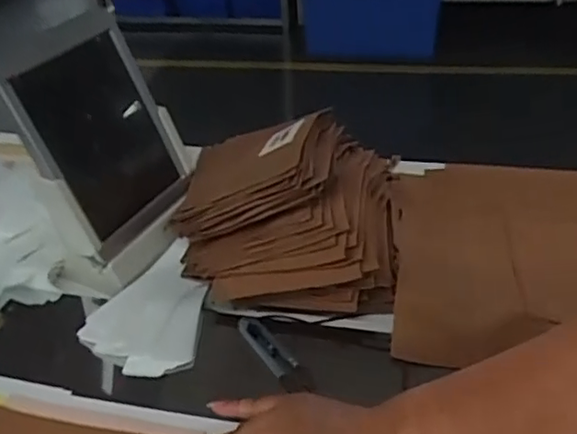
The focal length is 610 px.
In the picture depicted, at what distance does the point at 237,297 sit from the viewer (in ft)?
1.812

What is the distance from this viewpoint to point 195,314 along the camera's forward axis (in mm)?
556

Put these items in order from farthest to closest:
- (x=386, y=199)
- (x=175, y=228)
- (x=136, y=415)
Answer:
1. (x=386, y=199)
2. (x=175, y=228)
3. (x=136, y=415)

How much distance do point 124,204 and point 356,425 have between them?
464mm

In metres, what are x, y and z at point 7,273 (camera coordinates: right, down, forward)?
(-0.274, 0.055, 0.593)

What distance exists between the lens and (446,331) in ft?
1.722

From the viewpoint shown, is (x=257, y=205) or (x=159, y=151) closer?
(x=257, y=205)

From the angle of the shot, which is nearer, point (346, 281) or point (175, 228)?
point (346, 281)

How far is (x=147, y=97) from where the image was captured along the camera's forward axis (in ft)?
2.009

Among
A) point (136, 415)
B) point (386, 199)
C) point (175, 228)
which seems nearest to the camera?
point (136, 415)

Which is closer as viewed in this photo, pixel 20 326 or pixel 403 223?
pixel 20 326

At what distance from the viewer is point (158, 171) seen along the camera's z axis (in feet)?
2.367

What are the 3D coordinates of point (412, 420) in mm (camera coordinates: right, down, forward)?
(81, 132, 395)

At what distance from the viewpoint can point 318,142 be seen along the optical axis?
61.9 centimetres

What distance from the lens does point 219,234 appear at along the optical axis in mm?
579

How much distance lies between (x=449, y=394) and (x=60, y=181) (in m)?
0.359

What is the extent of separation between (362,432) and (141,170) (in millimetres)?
443

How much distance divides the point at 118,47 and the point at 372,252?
0.311 meters

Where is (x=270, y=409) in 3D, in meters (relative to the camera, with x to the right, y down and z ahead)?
(-0.013, 0.136, 0.429)

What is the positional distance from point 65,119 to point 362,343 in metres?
0.415

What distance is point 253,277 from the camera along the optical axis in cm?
54.4

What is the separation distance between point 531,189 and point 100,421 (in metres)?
0.490

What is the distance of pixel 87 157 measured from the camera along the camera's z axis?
724 mm
